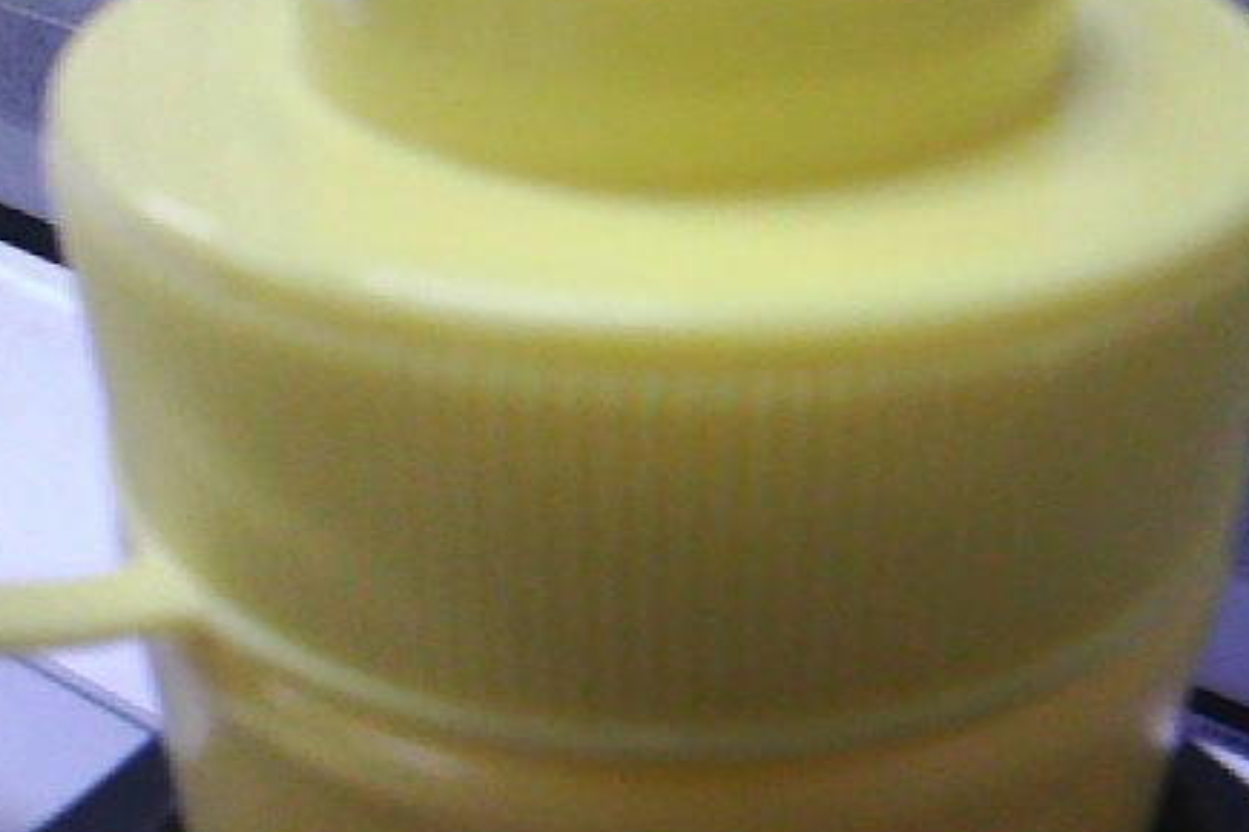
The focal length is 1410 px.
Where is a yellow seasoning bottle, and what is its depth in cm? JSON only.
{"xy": [684, 259], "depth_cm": 5.5}
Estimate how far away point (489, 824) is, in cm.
6.3
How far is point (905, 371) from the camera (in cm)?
5.3
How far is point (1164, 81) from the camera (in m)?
0.07
